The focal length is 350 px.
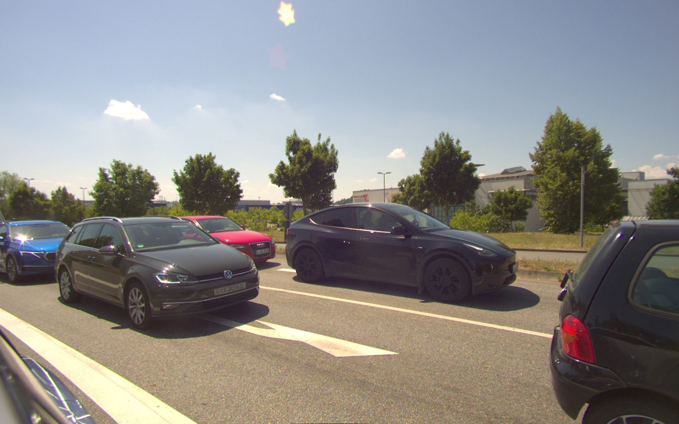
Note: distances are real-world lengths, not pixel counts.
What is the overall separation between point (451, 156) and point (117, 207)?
3682 centimetres

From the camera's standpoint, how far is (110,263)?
4.99 meters

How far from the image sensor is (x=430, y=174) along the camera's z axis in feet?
95.4

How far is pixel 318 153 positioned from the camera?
29.8 metres

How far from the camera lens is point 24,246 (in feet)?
27.4

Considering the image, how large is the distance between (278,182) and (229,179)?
1335 cm

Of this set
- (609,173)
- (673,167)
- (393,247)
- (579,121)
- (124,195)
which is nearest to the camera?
(393,247)

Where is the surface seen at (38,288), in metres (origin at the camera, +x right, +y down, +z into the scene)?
(-6.36, 1.63, 7.58)

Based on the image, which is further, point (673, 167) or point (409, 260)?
point (673, 167)

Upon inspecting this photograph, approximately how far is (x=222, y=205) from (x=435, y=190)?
907 inches

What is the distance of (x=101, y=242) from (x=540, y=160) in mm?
26994

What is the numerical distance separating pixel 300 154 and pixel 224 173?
14.2m

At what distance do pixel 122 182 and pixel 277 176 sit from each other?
23.2 meters

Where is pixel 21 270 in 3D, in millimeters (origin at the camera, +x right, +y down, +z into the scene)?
(-7169, 1332, 8091)

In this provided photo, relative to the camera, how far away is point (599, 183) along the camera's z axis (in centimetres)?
2222

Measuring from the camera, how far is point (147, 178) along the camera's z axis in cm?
4202

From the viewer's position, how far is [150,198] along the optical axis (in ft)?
134

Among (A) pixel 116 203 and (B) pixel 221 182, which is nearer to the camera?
(B) pixel 221 182

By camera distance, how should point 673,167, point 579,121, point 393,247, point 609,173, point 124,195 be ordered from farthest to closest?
point 124,195 > point 673,167 > point 579,121 > point 609,173 > point 393,247

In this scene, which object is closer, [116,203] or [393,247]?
[393,247]

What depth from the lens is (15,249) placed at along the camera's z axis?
8.36 metres

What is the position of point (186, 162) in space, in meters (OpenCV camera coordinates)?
(-15.62, -5.01, 37.26)

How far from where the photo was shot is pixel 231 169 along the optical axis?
130 feet
